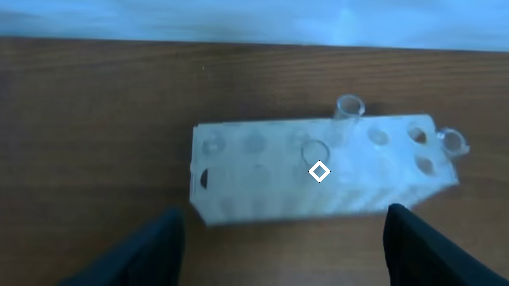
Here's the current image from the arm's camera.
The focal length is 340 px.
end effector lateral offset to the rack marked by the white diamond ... Right: 0.9 in.
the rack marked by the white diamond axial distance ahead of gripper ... 4.5 in.
